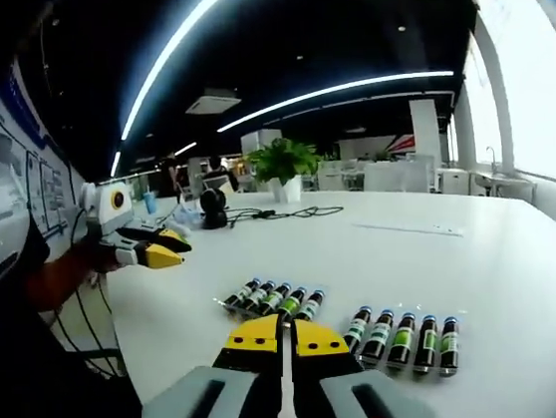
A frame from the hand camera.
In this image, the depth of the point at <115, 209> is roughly 24 centimeters.
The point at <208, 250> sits 51 centimeters from the camera.
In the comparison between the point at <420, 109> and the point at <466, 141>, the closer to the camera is the point at <466, 141>.
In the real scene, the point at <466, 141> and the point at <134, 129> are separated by 821 centimeters, point to point.
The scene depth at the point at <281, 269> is 36 centimeters.
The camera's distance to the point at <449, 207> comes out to 57 centimeters.
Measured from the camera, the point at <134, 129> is 444 centimeters away.
